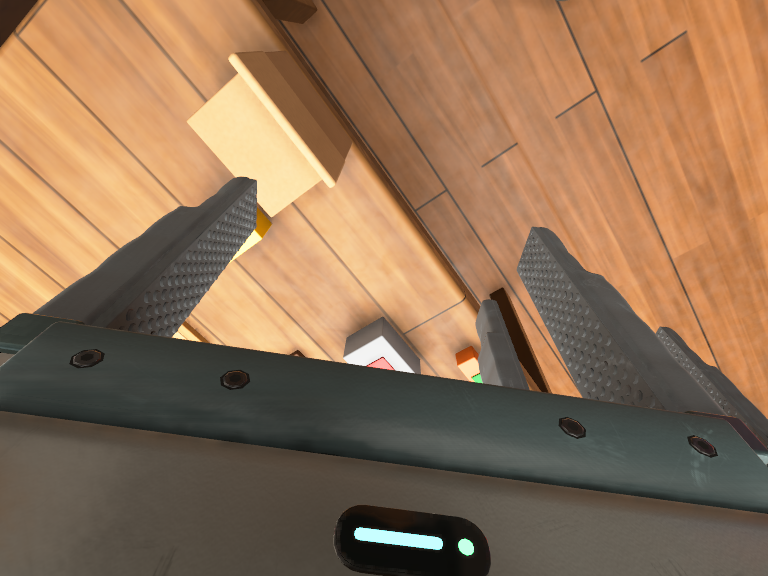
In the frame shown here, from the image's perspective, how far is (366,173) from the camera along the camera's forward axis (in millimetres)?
533

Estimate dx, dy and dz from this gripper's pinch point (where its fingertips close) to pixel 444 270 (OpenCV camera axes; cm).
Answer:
(8.0, 0.5, 39.4)

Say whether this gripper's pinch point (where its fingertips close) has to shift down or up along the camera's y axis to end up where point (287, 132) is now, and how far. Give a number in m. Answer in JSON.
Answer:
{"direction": "up", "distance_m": 0.093}

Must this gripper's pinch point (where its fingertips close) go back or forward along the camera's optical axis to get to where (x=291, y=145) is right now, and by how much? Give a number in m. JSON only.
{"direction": "forward", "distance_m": 0.214}

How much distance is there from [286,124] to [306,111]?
7.0 cm

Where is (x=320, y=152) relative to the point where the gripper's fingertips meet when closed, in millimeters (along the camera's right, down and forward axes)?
(-58, -86, 160)

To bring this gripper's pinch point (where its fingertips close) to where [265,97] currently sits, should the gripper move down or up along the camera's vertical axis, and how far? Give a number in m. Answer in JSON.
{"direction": "up", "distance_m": 0.115}

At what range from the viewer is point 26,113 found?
50.8 cm

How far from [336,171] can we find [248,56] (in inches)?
4.30

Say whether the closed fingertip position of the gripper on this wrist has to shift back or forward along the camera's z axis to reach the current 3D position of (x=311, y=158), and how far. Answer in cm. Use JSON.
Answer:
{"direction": "forward", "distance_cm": 14.2}

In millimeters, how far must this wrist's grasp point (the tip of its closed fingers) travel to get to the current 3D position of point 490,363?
116

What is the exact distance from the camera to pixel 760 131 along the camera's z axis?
4.013 ft

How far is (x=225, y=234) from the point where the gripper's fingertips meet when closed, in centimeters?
7.7

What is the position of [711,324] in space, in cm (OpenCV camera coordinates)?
(117.7, 13.1, 154.9)

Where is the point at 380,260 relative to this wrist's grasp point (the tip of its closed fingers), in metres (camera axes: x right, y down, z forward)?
(-0.009, -0.008, 0.385)

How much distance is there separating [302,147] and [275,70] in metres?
0.092

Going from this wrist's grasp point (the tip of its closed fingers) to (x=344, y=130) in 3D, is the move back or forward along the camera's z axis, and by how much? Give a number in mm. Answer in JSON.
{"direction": "forward", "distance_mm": 307}

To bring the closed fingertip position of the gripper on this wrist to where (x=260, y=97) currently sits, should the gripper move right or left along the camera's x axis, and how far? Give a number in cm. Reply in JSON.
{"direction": "left", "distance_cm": 9.8}

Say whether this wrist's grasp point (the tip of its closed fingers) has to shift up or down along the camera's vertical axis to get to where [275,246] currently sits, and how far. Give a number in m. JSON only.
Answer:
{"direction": "up", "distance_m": 0.027}

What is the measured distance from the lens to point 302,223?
567 millimetres
